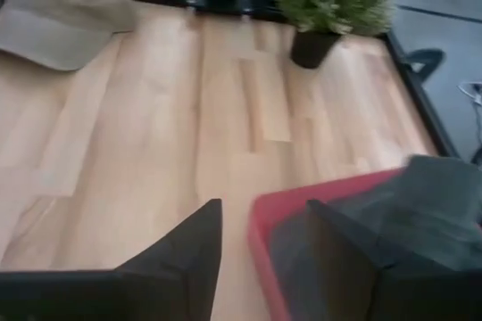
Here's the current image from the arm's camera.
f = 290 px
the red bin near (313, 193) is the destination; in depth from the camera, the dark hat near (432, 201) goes farther
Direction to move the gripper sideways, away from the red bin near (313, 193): left.
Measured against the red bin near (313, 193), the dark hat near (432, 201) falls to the right in the image.
